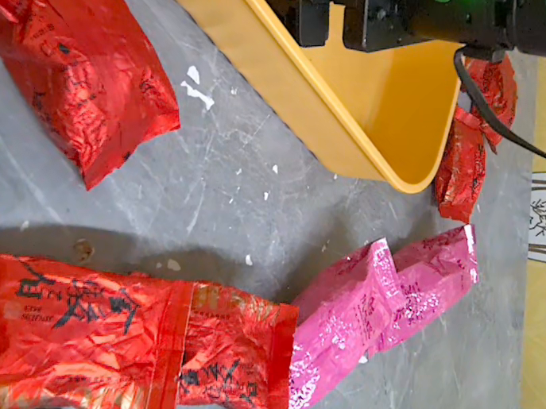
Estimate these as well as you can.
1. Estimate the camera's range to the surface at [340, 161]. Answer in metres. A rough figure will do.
0.35
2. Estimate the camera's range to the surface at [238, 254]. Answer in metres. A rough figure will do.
0.32
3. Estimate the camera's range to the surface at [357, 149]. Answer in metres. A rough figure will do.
0.31
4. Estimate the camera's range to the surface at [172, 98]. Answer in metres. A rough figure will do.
0.25
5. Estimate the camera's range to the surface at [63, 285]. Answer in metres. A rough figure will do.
0.22
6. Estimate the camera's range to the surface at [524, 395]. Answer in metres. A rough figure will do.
0.77
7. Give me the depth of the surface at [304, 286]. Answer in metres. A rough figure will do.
0.37
